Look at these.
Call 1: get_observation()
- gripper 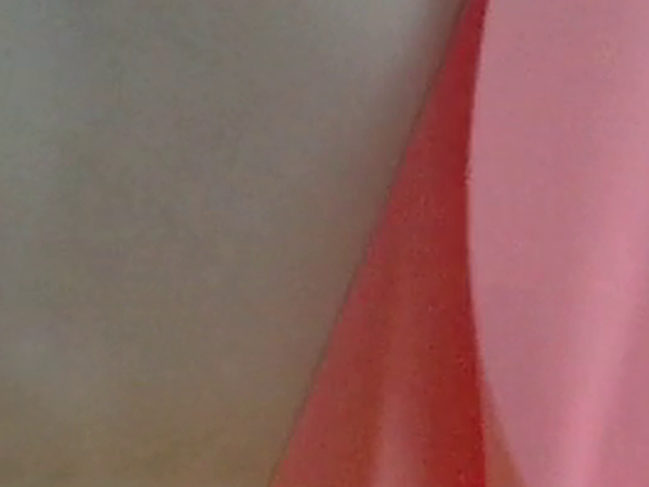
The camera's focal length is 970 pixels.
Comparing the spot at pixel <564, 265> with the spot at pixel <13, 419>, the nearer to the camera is the spot at pixel <13, 419>.
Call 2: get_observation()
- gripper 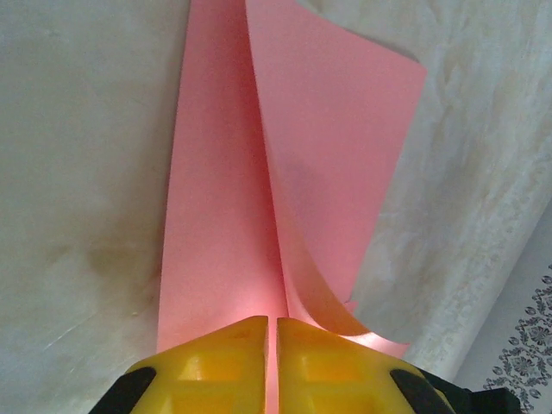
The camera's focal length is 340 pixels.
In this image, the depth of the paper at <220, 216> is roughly 85mm.
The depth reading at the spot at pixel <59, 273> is 65mm.
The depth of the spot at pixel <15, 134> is 52mm.
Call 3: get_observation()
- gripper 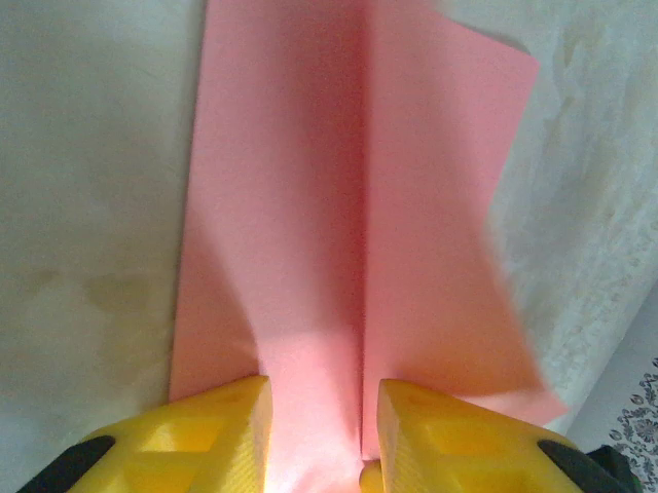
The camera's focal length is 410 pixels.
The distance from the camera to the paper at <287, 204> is 80mm.
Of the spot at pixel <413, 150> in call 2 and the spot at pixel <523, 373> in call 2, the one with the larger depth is the spot at pixel <523, 373> in call 2.
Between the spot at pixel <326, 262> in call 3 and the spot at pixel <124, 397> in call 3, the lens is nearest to the spot at pixel <124, 397> in call 3.
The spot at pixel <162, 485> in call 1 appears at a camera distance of 68mm.
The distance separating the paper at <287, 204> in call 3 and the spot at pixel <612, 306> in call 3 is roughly 410mm.
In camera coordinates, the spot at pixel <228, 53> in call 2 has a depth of 71mm.
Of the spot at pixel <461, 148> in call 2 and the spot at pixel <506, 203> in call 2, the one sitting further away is the spot at pixel <506, 203> in call 2.
